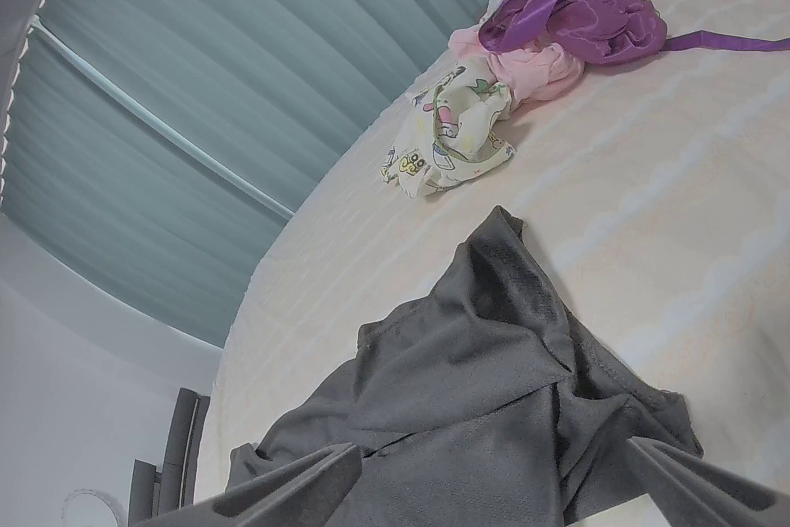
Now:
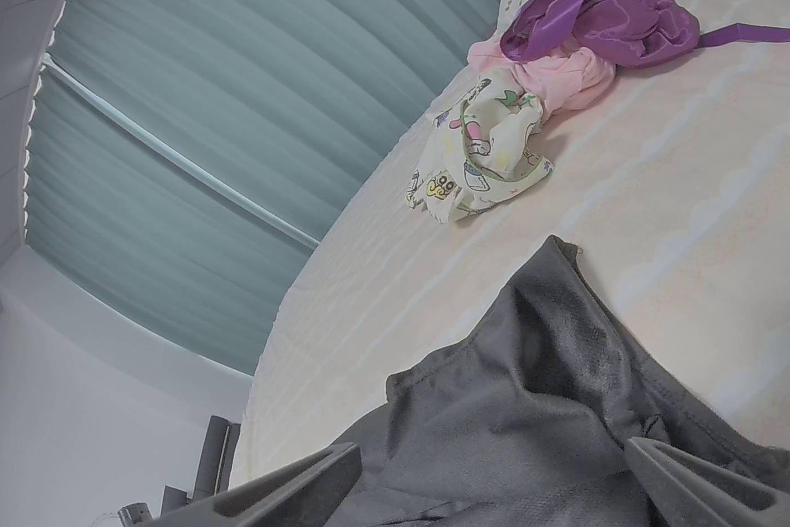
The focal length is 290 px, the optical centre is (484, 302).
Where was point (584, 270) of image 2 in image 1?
[528, 240]
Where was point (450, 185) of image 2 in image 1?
[421, 163]
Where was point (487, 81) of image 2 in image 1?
[462, 68]
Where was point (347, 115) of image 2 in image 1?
[330, 86]
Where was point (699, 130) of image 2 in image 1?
[644, 127]
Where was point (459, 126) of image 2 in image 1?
[431, 110]
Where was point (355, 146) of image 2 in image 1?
[338, 120]
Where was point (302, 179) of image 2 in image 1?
[280, 149]
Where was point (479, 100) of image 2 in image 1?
[452, 86]
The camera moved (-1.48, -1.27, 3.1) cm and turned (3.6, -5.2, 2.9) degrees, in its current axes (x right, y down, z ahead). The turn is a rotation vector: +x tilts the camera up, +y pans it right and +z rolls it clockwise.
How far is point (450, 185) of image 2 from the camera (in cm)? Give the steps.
In image 1: (421, 163)
Lens distortion: too large to triangulate
Estimated depth ≈ 28.7 cm
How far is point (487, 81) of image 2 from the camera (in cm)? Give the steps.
In image 1: (462, 68)
Lens distortion: too large to triangulate
Estimated depth ≈ 24.9 cm
